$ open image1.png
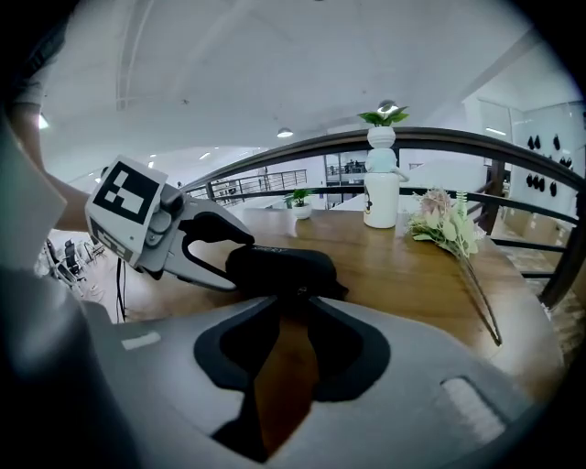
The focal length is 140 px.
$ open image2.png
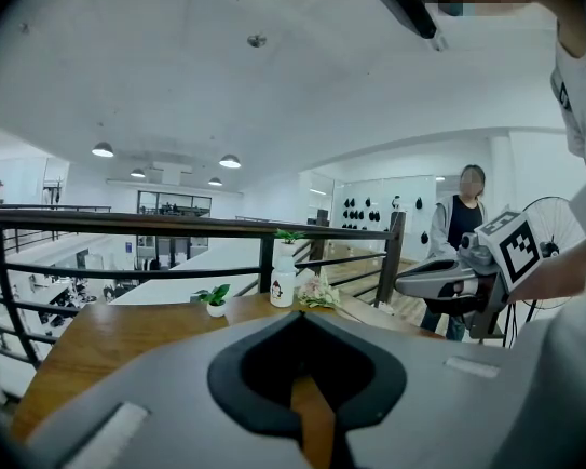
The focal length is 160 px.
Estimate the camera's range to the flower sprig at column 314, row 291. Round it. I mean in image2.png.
about 23 in

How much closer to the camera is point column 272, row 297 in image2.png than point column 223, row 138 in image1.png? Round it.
112 in

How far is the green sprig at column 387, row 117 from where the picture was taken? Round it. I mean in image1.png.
about 8 in

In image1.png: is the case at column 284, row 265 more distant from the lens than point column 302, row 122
no

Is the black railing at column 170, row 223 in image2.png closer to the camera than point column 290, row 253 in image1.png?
no

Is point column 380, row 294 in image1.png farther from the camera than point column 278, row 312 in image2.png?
no

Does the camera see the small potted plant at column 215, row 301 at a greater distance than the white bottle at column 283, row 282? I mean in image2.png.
no

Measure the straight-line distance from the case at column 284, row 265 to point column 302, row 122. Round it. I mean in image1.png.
about 207 in

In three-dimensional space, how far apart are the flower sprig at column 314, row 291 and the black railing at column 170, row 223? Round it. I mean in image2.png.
about 23 in

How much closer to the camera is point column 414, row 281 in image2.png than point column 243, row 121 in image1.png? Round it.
120 in

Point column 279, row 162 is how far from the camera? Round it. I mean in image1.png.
about 26 in

